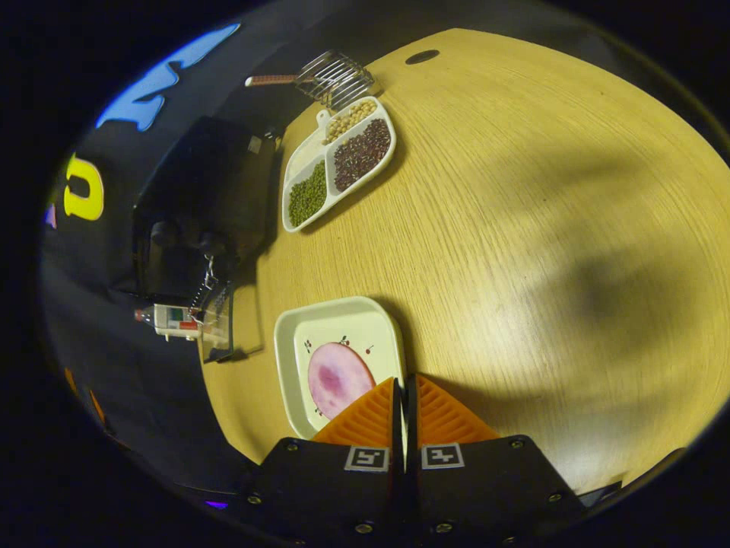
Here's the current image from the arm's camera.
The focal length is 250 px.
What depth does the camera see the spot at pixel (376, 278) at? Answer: approx. 169 millimetres
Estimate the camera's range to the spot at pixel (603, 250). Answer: approx. 73 millimetres
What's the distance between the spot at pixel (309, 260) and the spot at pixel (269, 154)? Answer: approx. 259 millimetres
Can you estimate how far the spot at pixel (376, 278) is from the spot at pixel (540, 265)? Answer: approx. 106 millimetres
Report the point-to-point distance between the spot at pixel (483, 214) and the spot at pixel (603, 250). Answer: approx. 71 millimetres
